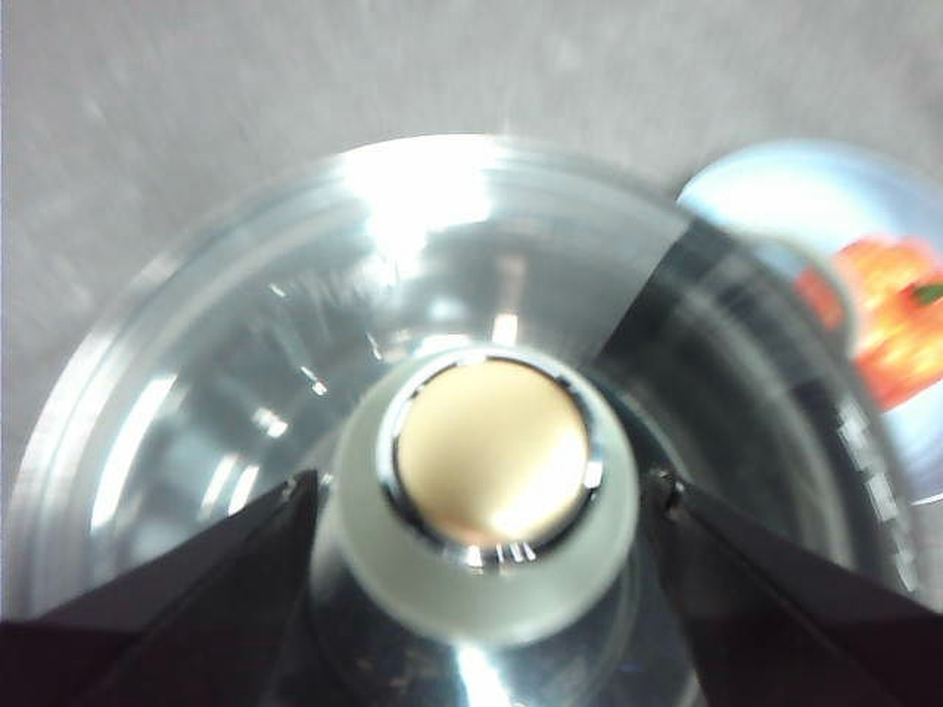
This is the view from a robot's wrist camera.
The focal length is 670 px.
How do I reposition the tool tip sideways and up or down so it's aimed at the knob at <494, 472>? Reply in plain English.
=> For a straight-on approach to the knob at <494, 472>, shift the end effector 2mm to the right and 4mm up.
